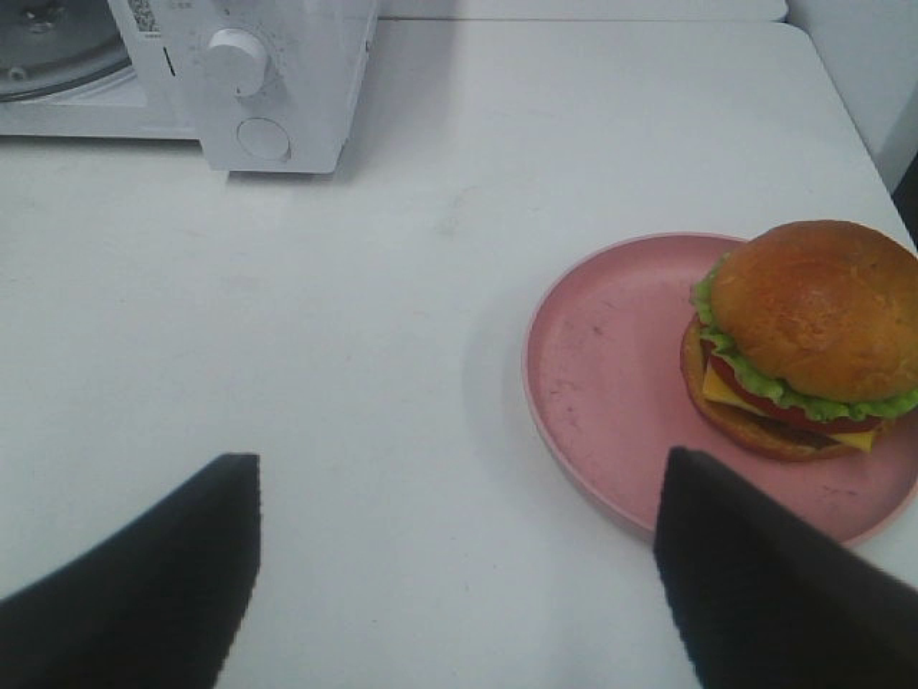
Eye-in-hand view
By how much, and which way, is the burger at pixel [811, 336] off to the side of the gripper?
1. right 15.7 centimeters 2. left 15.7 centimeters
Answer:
1
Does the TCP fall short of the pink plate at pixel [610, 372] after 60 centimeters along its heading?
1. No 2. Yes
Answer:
1
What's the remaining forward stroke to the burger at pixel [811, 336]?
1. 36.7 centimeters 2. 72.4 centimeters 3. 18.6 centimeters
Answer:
3
